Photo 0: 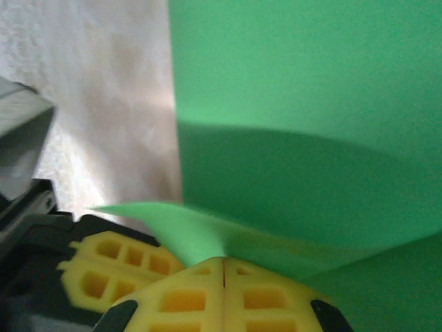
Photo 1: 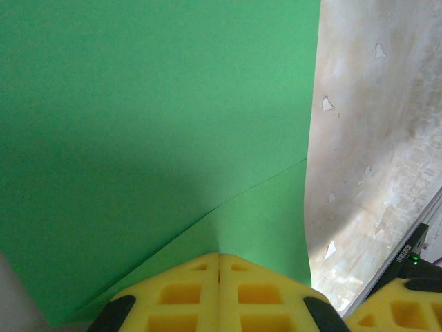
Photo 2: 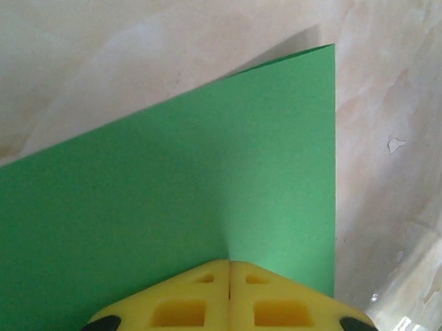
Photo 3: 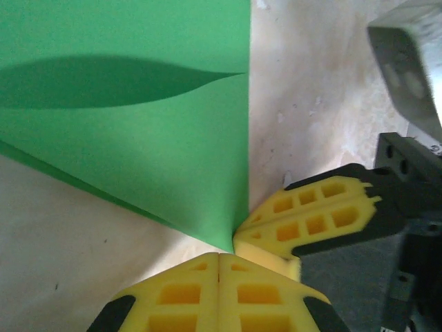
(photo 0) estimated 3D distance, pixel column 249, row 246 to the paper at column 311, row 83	5.0 centimeters
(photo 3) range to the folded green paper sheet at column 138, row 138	8.0 centimeters
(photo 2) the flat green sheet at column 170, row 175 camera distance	7.4 centimeters
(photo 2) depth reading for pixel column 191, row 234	8.2 centimeters
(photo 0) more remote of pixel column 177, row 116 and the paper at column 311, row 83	Pixel column 177, row 116
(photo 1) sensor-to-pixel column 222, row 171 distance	8.3 centimeters
